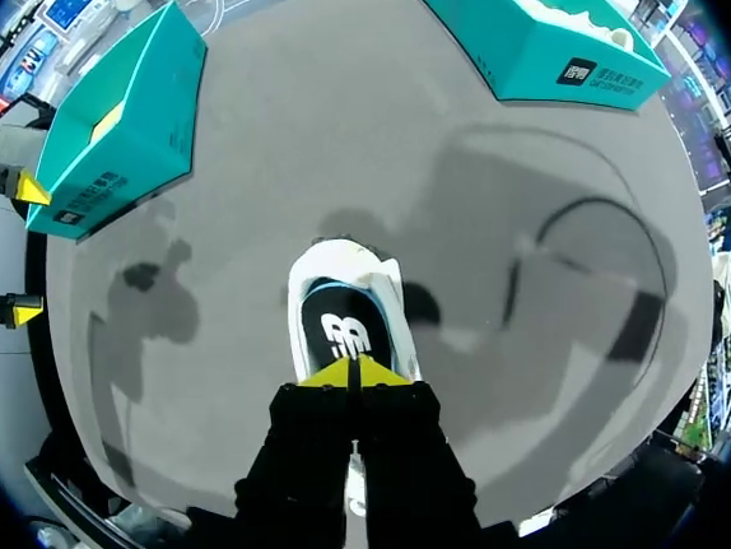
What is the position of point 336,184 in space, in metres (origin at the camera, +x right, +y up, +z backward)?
(-0.029, 0.094, -0.269)

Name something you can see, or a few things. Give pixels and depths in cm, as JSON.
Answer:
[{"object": "black insole", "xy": [345, 338], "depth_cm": 18.4}]

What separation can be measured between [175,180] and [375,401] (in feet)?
1.231

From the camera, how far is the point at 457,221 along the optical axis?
0.258 meters

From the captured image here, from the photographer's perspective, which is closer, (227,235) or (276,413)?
(276,413)

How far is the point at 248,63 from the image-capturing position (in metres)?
0.290

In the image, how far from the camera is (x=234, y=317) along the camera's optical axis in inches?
10.57

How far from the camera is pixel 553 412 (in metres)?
0.237

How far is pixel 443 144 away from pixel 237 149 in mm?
245

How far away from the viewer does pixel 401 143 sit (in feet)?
0.873

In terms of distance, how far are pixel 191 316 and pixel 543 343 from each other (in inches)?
15.88

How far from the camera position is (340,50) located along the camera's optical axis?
28.0 cm

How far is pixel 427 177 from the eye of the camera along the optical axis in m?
0.262

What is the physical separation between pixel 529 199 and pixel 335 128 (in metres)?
0.233

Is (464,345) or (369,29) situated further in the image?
(369,29)

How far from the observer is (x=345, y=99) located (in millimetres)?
274

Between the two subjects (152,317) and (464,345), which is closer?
(464,345)

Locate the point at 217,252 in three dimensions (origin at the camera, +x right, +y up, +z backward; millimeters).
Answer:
(-168, 23, -274)
